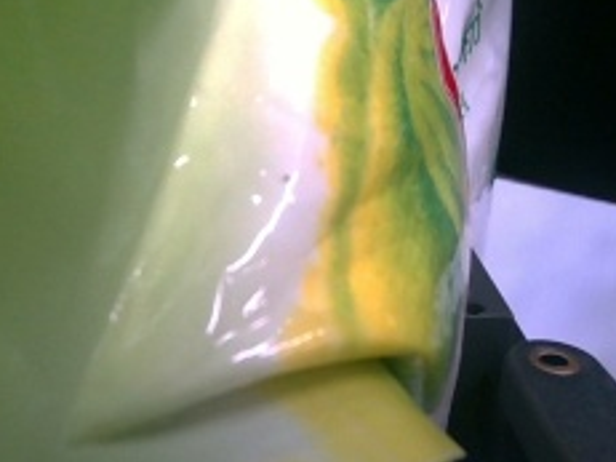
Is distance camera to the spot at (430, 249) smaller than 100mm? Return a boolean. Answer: true
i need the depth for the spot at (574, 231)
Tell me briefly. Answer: The spot at (574, 231) lies at roughly 509mm from the camera.
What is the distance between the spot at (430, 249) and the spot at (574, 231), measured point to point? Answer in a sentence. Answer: The spot at (574, 231) lies at a distance from the spot at (430, 249) of about 492mm.
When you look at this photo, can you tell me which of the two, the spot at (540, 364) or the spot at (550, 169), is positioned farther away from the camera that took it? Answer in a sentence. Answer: From the camera's viewpoint, the farther of the spot at (540, 364) and the spot at (550, 169) is the spot at (550, 169).
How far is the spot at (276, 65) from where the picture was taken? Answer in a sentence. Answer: The image puts the spot at (276, 65) at a depth of 68mm.
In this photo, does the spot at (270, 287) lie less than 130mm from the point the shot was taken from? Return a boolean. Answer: true
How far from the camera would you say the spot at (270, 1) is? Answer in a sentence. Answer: The spot at (270, 1) has a depth from the camera of 70mm.
